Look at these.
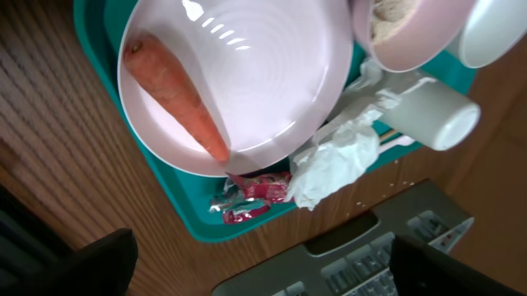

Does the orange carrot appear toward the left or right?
left

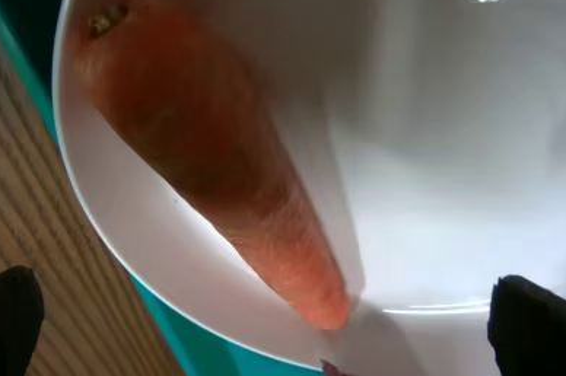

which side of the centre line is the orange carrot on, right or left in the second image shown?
left

